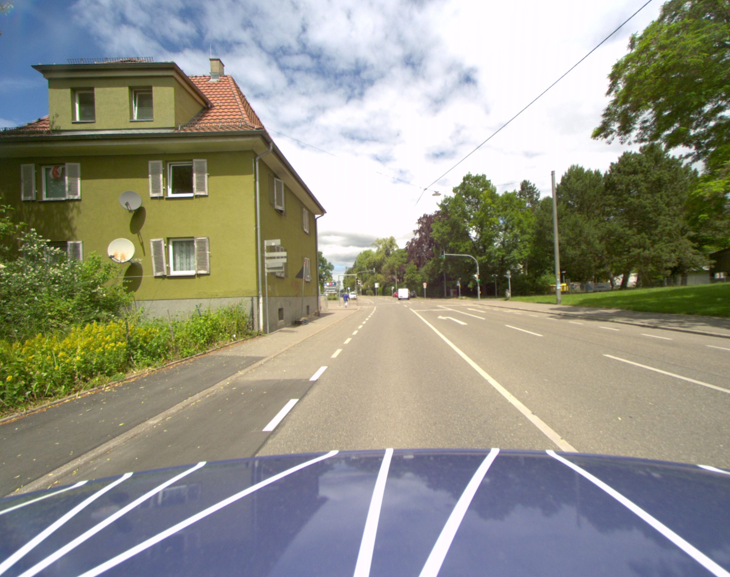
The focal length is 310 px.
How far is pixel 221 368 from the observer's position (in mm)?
7308

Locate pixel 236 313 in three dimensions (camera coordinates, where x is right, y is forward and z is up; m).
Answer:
(-4.15, 10.62, -0.83)

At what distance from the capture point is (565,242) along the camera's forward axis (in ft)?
115

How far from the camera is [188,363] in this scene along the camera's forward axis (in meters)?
7.62

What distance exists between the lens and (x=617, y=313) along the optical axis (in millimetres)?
15144

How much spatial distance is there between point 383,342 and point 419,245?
201 feet

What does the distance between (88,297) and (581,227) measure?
41.6 metres

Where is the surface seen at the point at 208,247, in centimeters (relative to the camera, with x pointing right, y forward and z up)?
(-535, 1134, 139)

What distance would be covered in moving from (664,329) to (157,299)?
57.9 feet

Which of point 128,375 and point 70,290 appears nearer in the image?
point 128,375

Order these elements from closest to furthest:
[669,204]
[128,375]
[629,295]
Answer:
[128,375] < [629,295] < [669,204]

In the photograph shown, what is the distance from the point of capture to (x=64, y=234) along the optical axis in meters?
11.8

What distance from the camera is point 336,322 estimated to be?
1758 cm

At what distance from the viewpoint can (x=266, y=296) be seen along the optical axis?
1146cm

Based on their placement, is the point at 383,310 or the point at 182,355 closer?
the point at 182,355

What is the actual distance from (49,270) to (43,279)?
386mm

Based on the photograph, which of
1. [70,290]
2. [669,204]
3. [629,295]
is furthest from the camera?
[669,204]

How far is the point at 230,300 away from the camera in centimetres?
1125

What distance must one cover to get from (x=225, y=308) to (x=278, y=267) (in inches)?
91.0

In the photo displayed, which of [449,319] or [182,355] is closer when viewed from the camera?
[182,355]

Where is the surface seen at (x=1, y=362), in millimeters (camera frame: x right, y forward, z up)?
(-5003, 4773, -1031)

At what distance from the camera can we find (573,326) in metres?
12.0

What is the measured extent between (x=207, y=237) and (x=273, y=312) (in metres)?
3.54
